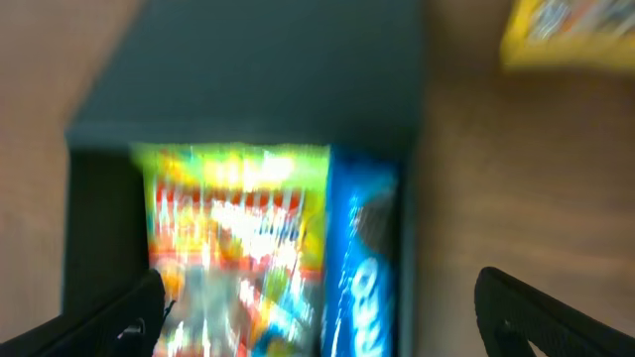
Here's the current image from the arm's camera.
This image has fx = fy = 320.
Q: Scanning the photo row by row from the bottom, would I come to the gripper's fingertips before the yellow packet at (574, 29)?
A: Yes.
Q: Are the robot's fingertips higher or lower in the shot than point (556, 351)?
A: Higher.
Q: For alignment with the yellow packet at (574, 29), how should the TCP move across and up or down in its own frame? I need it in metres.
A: Right by 0.149 metres, up by 0.072 metres.
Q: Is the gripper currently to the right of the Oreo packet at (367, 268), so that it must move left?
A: No.
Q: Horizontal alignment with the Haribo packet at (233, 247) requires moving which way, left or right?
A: Left.
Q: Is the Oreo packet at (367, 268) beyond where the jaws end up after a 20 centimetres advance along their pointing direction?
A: No.
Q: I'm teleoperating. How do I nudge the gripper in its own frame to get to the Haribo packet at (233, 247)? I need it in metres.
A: Left by 0.057 metres, down by 0.067 metres, forward by 0.111 metres.
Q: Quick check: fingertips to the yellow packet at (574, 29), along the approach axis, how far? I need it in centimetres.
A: 13.1 centimetres.
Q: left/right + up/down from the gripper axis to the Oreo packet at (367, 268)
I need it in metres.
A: Right by 0.029 metres, down by 0.050 metres.
